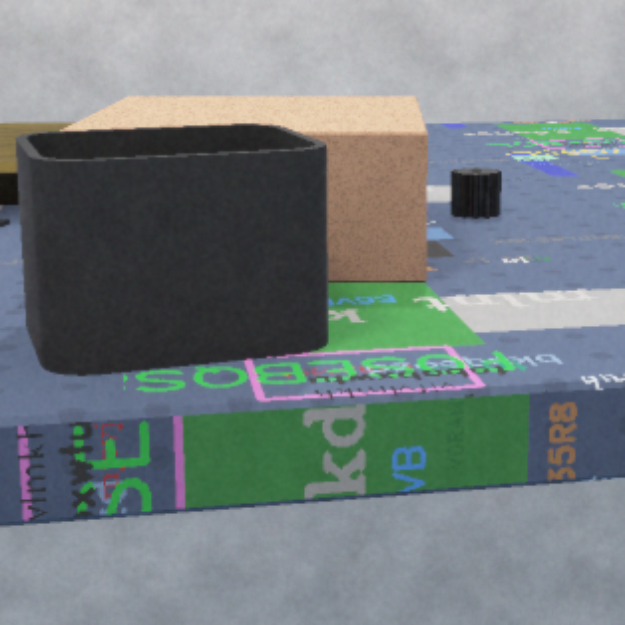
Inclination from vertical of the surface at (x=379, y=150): 0 deg
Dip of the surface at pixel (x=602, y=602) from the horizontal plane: 90 deg
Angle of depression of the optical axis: 15 deg
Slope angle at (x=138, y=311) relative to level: 90 deg
